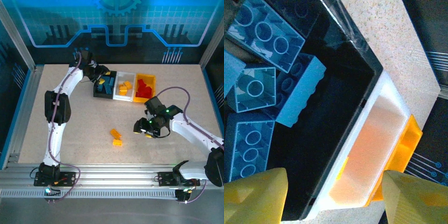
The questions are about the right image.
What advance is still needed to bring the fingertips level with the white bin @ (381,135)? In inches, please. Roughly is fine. 5
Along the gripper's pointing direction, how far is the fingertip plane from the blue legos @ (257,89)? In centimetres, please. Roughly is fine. 6
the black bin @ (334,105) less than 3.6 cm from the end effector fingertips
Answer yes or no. no
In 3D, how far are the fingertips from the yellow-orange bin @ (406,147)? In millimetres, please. 278
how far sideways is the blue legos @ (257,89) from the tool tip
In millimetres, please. left 58
